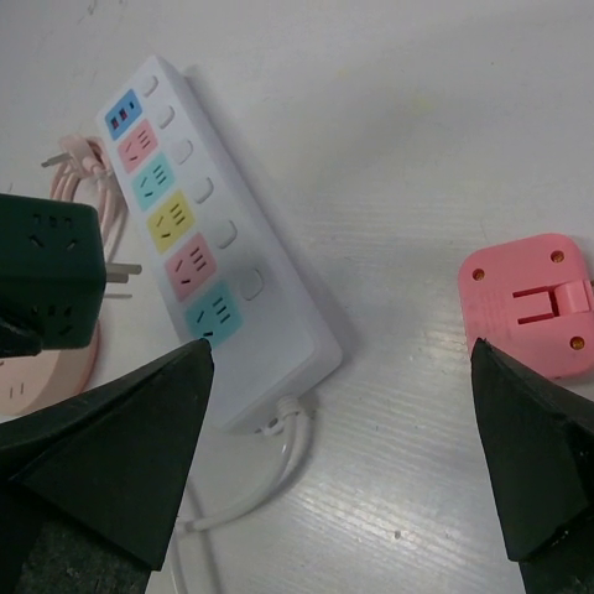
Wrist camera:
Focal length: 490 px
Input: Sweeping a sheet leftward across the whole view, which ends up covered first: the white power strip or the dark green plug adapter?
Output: The white power strip
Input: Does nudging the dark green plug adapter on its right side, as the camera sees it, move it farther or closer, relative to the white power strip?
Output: Farther
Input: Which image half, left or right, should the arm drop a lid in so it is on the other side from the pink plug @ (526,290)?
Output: Left
